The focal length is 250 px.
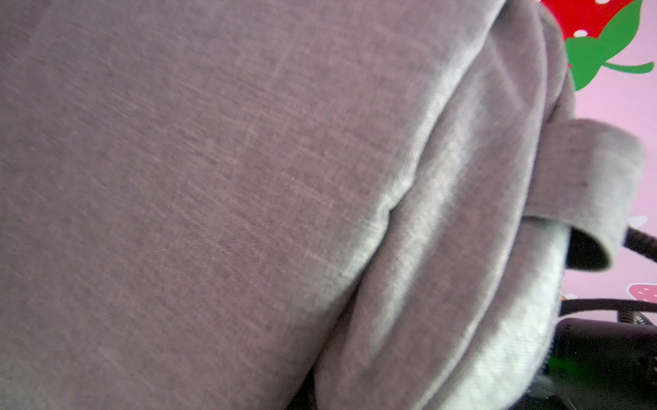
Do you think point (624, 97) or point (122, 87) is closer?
point (122, 87)

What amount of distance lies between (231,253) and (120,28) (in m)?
0.09

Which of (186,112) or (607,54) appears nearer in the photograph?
(186,112)

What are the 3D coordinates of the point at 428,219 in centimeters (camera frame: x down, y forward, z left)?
(0.4, 6.6, -2.6)

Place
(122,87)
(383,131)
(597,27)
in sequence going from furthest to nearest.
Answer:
(597,27)
(122,87)
(383,131)

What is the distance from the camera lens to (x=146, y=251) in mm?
80

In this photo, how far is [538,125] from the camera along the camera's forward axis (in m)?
0.07

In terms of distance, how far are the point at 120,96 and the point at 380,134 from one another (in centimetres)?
9.0

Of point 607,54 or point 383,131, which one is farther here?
point 607,54

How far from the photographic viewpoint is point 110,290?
8.2 centimetres

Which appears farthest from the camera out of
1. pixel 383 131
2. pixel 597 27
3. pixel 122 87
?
pixel 597 27

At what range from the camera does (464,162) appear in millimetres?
67

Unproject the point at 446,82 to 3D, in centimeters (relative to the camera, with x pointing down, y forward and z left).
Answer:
(-3.0, 6.6, -3.1)

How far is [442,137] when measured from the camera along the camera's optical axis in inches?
2.62

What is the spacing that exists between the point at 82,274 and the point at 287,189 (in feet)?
0.26

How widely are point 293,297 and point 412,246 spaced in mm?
36

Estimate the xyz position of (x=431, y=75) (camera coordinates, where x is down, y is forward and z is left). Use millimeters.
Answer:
(-31, 65, -27)

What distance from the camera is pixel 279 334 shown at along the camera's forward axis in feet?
0.24

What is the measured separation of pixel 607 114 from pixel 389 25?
1.815ft

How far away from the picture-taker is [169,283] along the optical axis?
3.07 inches

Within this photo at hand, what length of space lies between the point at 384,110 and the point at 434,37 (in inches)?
0.89

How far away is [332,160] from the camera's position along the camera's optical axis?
0.220ft

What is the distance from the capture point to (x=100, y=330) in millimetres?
82
